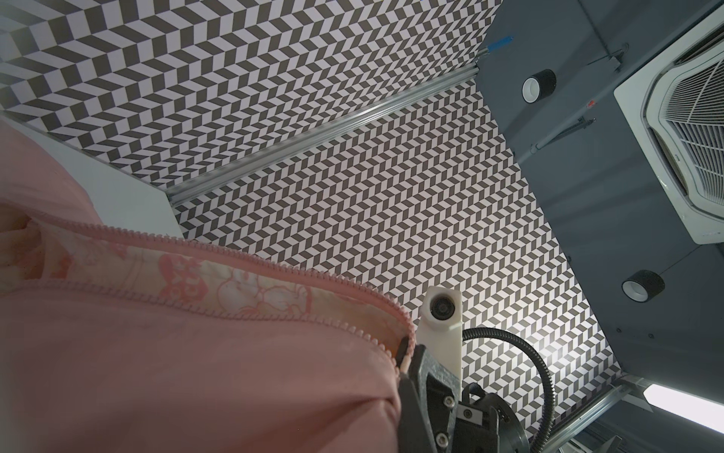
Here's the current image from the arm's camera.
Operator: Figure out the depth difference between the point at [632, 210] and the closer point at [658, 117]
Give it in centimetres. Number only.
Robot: 50.9
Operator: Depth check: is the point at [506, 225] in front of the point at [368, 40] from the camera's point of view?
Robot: No
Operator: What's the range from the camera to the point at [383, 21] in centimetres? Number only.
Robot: 49.8
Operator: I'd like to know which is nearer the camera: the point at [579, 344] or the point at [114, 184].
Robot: point at [114, 184]
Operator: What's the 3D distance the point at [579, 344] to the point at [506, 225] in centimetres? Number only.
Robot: 35.9
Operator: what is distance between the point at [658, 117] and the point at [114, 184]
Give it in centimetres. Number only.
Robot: 178.8
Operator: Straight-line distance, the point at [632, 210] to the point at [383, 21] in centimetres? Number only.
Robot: 186.9
